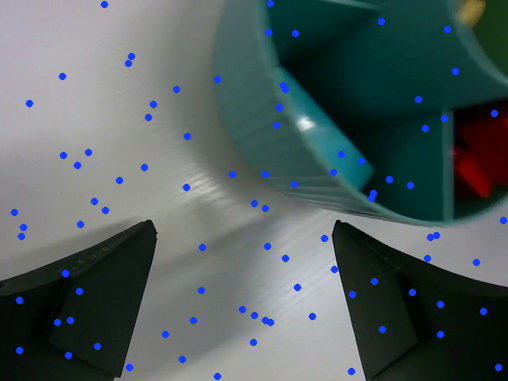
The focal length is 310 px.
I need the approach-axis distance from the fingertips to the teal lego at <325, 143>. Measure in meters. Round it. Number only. 0.02
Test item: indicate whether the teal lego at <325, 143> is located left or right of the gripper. right
